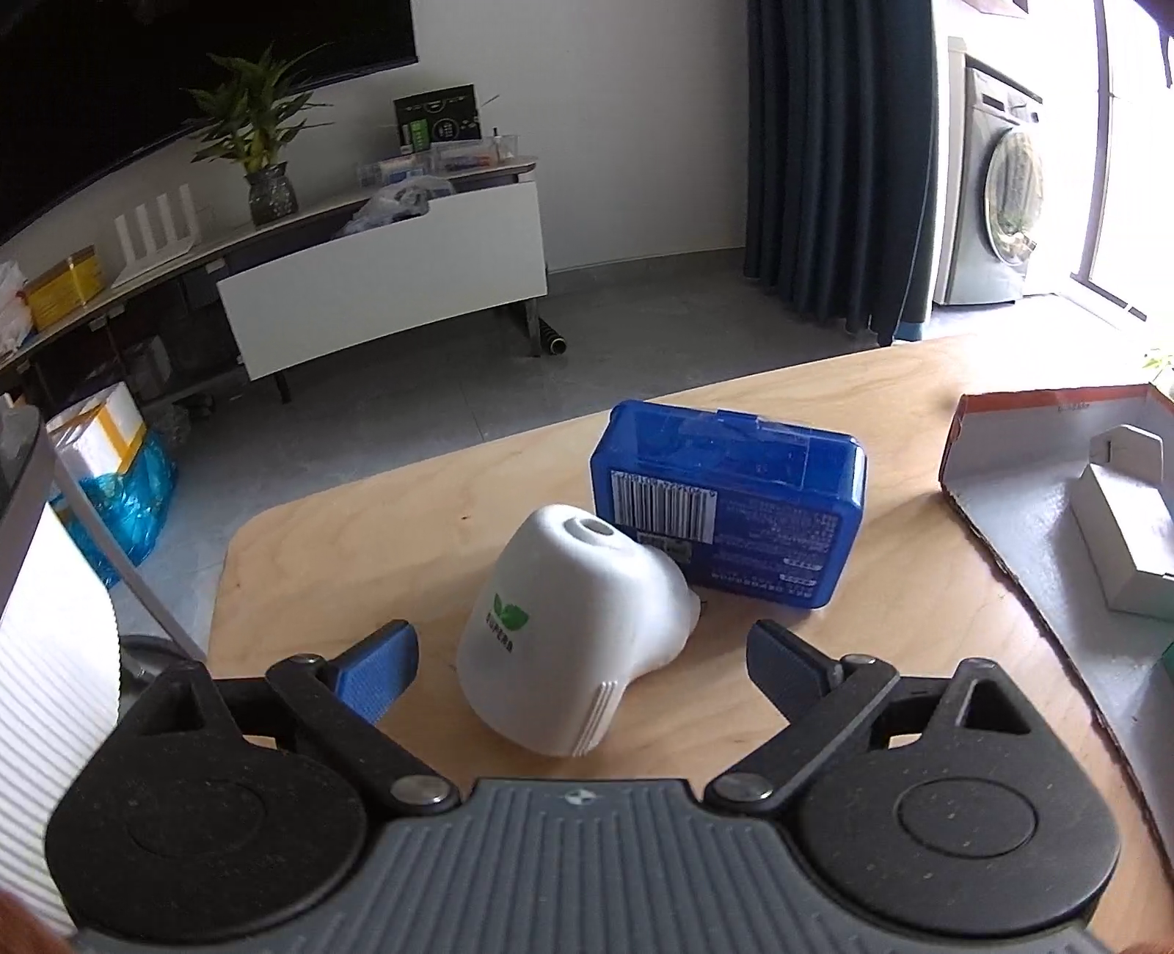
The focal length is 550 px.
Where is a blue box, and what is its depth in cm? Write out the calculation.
Position in the image: (756, 505)
Edges: (591, 471), (858, 528)
Size in the image = √((858 - 591)² + (528 - 471)²) = 273 px
Actual size ≈ 8.9 cm
Distance = focal length · actual size / size in the image = 550 · 8.9 / 273 = 17.9 cm
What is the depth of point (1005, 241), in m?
1.26
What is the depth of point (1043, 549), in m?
0.18
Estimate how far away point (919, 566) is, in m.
0.19
